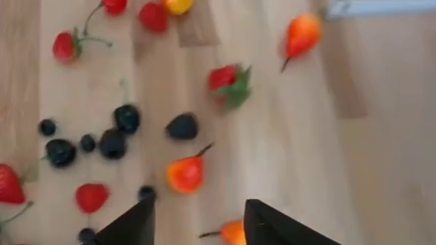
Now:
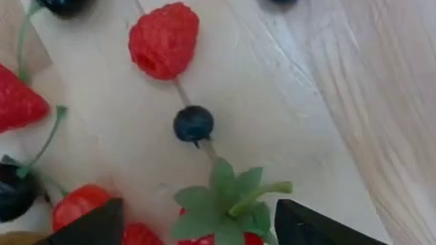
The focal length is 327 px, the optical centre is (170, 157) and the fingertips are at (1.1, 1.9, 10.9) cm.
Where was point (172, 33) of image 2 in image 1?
[95, 196]
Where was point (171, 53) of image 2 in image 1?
[91, 203]
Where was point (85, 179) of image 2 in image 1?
[23, 241]
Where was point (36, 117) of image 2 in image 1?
[17, 202]
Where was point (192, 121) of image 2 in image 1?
[86, 234]
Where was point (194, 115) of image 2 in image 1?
[88, 232]
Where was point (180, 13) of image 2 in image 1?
[102, 190]
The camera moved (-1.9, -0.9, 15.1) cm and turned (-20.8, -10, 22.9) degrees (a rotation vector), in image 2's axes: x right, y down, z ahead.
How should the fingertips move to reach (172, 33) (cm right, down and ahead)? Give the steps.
Same point in image 1: (95, 196)
Lens distortion: small
With the camera's turn undone = (95, 196) rotated by (20.8, 10, -22.9) degrees = (149, 94)
Disparity in y = 94 - 33 = 61 px
Pixels from centre = 94 - 157 = -63 px
Depth = (focal length * move down - pixels from centre * move ahead) / disparity = (327 * (-0.9) - (-63) * 15.1) / 61 = (-294.3 - (-951.3)) / 61 = 657 / 61 = 10.8 cm
Right of the camera = (x - centre x) * depth / focal length = (172 - 170) * 10.8 / 327 = 0.1 cm
Down from the camera = (y - centre y) * depth / focal length = (33 - 157) * 10.8 / 327 = -4.1 cm
Offset = (right, down, depth) - fingertips = (0.1, -4.1, 10.8) - (1.1, 1.9, 10.9) = (-1.0, -6.0, -0.1) cm
If I closed now, would that point be between the fingertips? no
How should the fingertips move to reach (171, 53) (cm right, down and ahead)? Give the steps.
Same point in image 1: (91, 203)
Lens distortion: small
With the camera's turn undone = (91, 203) rotated by (20.8, 10, -22.9) degrees = (149, 102)
Disparity in y = 102 - 53 = 49 px
Pixels from centre = 102 - 157 = -55 px
Depth = (focal length * move down - pixels from centre * move ahead) / disparity = (327 * (-0.9) - (-55) * 15.1) / 49 = (-294.3 - (-830.5)) / 49 = 536.2 / 49 = 10.9 cm
Right of the camera = (x - centre x) * depth / focal length = (171 - 170) * 10.9 / 327 = 0.0 cm
Down from the camera = (y - centre y) * depth / focal length = (53 - 157) * 10.9 / 327 = -3.5 cm
Offset = (right, down, depth) - fingertips = (0.0, -3.5, 10.9) - (1.1, 1.9, 10.9) = (-1.1, -5.4, 0.0) cm
If I closed now, would that point be between the fingertips? no
